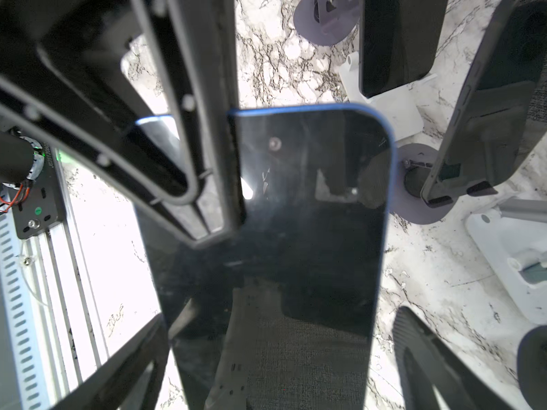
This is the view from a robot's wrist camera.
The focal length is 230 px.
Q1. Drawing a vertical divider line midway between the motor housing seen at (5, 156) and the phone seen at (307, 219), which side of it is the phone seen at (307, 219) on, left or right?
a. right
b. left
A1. a

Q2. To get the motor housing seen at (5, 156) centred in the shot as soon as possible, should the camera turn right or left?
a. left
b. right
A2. a

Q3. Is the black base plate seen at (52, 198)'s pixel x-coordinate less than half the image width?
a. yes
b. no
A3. a

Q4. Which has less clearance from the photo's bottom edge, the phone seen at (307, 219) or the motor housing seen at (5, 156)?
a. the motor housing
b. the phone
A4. b

